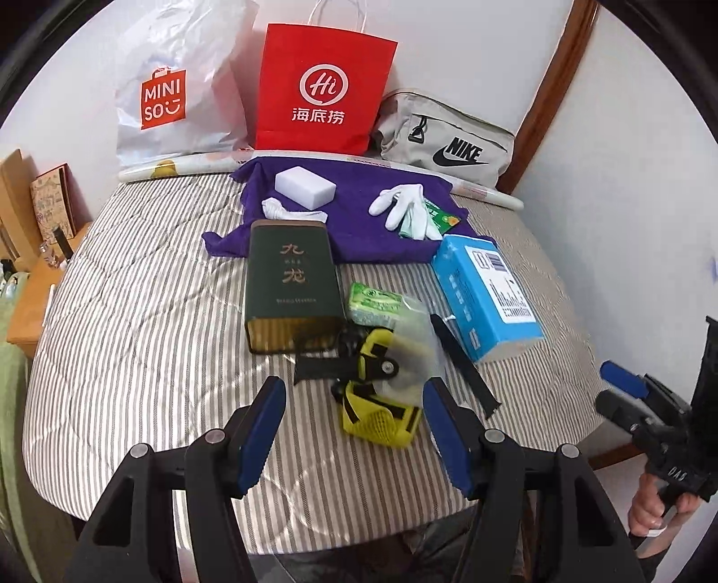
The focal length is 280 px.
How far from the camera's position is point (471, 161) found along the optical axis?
0.503 metres

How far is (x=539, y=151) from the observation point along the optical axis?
1.915 ft

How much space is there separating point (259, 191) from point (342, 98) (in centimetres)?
25.0

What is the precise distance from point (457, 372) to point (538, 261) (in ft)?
1.301

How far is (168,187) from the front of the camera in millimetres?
351

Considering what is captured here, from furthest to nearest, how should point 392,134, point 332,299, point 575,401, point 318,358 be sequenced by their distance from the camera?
point 392,134
point 575,401
point 318,358
point 332,299

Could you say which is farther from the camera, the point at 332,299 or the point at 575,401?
the point at 575,401

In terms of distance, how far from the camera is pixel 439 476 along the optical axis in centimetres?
21.5

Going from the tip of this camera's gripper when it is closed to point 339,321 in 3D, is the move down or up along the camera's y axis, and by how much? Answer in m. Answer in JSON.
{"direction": "up", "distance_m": 0.027}

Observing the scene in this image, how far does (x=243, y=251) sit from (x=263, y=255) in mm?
78

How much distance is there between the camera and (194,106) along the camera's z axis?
0.286 metres

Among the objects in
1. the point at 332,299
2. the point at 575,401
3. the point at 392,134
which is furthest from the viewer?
the point at 392,134

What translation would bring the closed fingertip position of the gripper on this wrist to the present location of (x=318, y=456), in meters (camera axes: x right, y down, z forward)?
(-0.030, 0.086, 0.076)

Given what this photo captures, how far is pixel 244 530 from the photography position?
0.153m

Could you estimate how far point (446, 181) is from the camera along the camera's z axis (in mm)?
483

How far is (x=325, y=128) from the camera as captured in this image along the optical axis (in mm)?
437

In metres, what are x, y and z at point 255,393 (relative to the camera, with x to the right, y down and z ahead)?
(-0.087, 0.072, 0.223)

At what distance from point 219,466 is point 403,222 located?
0.382 metres

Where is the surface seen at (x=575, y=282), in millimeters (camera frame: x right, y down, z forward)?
(589, -77, 561)

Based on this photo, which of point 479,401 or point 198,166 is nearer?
point 479,401

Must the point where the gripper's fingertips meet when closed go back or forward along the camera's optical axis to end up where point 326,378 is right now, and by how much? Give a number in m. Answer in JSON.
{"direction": "forward", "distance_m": 0.108}

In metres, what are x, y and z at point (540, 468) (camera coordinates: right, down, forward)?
(0.057, 0.049, 0.060)

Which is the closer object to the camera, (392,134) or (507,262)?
(507,262)

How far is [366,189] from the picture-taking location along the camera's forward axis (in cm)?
44.3

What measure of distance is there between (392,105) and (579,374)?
617 millimetres

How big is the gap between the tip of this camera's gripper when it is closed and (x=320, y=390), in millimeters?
119

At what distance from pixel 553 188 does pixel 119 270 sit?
96.6 centimetres
